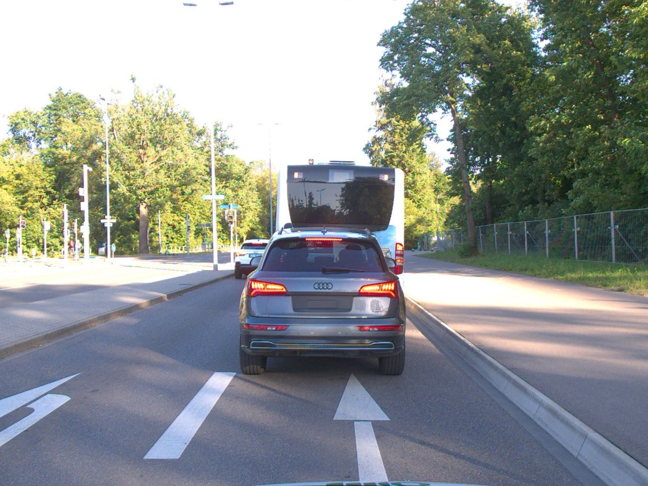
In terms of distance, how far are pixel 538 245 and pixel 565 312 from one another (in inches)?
933

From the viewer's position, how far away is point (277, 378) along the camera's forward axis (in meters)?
6.79

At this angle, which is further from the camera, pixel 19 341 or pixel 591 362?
pixel 19 341

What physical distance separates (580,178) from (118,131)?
5309 centimetres

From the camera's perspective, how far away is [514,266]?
2651cm

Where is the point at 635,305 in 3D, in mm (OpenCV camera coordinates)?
(5790, 1117, 12008)

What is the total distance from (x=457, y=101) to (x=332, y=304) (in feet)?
108

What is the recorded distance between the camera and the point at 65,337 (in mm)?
10338

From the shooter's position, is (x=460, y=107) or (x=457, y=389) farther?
(x=460, y=107)

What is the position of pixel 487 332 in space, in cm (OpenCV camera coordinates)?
(241, 125, 955)

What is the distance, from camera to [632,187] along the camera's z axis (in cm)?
2368

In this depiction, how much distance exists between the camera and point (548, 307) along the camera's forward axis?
12.3 m

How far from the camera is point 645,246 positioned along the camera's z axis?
24485 millimetres

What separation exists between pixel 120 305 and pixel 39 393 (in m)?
7.90

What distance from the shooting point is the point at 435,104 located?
40044 mm

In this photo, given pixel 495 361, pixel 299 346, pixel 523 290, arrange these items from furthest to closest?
1. pixel 523 290
2. pixel 495 361
3. pixel 299 346

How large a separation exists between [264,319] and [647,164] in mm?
17226

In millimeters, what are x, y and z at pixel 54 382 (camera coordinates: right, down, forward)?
(-2892, 1423, 7119)

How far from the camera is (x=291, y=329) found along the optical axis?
22.0 feet

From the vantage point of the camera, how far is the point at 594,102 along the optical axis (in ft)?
91.8

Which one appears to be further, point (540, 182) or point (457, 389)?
point (540, 182)

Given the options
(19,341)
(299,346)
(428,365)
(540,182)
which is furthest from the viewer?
(540,182)

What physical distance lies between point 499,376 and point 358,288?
1850 mm
